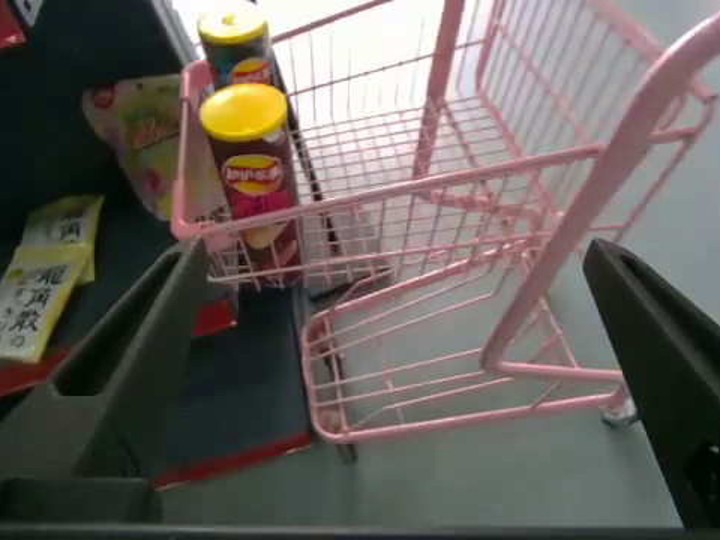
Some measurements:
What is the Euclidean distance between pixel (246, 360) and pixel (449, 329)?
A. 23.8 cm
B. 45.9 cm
B
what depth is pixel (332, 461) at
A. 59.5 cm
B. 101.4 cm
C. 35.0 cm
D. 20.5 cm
B
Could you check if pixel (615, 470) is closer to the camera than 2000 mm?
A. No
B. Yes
B
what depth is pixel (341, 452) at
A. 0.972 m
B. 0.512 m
A
